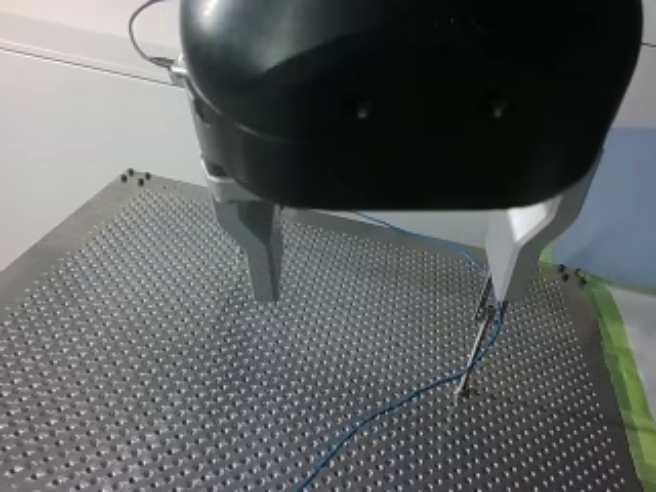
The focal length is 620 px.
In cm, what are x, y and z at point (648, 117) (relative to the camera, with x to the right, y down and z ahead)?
(80.2, -32.0, 156.1)

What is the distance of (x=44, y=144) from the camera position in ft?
5.426

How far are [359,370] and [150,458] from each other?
0.266 metres

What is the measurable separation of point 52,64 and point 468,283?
3.808ft

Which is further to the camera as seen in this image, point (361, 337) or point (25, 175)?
point (25, 175)

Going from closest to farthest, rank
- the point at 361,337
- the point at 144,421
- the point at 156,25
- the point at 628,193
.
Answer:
the point at 144,421
the point at 361,337
the point at 628,193
the point at 156,25

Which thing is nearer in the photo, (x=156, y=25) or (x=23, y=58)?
(x=23, y=58)

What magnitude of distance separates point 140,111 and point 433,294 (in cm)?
97.4

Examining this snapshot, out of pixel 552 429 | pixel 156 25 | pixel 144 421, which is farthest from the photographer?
pixel 156 25

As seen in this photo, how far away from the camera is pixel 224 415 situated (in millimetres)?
643

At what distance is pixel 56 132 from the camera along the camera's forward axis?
5.344ft

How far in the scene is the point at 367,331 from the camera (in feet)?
2.681

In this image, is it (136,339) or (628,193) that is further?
(628,193)

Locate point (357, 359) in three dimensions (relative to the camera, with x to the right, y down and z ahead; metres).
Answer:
(0.036, 0.140, 0.759)

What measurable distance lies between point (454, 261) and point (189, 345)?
1.587 feet

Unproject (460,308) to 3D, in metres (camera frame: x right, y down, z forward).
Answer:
(0.193, 0.091, 0.903)

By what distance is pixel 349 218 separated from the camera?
3.622 ft

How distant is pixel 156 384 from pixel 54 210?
125.7 centimetres

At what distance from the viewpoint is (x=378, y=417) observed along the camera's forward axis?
2.217 ft

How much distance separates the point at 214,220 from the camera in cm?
101.0

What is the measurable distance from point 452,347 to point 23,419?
1.654 feet

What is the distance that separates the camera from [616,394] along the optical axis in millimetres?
787

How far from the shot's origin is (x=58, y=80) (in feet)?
5.102
